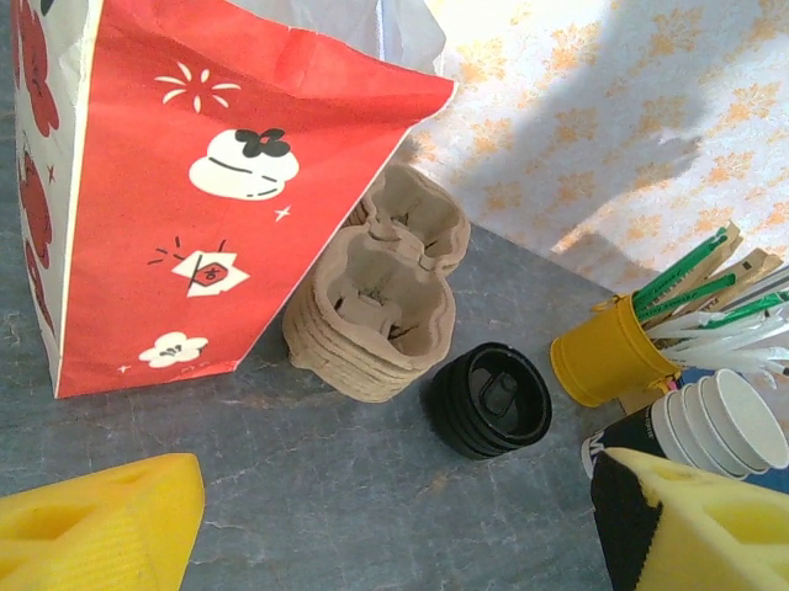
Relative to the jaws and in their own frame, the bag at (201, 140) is seven centimetres left, five centimetres up and ten centimetres forward.
